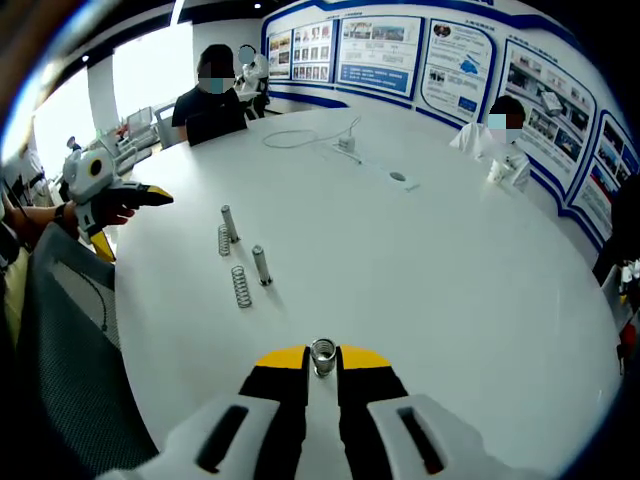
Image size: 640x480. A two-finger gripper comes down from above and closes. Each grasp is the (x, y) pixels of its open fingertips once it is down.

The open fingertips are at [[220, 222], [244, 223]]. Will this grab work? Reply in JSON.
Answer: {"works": true}

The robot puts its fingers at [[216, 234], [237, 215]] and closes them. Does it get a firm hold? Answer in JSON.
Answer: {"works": true}

